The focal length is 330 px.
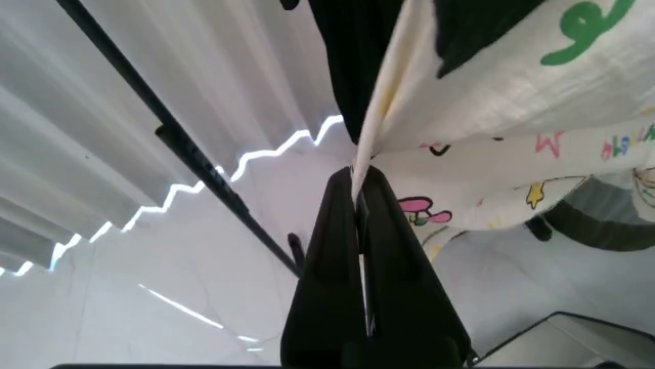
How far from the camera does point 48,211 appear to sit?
4.134 feet

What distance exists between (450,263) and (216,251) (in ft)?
2.64

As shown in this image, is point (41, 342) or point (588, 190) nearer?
point (588, 190)

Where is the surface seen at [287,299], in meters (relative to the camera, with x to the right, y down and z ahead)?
(-0.122, 0.370, 1.069)

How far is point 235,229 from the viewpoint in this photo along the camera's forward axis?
126.2 cm

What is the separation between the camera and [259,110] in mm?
1259

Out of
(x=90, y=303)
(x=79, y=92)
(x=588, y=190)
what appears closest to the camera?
(x=588, y=190)

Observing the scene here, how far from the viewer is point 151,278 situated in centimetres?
122.1

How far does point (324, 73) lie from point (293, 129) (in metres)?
0.27

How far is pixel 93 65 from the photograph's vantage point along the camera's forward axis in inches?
37.51

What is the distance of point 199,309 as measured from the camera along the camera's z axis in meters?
1.11

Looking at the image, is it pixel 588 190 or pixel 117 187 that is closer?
pixel 588 190

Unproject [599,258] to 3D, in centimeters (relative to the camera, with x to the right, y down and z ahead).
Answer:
(76.8, 21.2, 93.7)

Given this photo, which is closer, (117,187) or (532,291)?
(532,291)

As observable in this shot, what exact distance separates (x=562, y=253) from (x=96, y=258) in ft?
5.38

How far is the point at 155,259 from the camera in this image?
1261 millimetres

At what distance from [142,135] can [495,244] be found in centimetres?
121.6

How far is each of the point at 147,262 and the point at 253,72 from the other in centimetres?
81.0

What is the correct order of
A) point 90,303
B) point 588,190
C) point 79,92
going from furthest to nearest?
point 90,303
point 79,92
point 588,190

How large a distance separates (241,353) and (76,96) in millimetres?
913

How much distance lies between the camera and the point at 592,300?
887 mm

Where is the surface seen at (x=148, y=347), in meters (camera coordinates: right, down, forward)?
(-0.571, 0.532, 1.076)

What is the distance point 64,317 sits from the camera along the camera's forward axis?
121.2cm
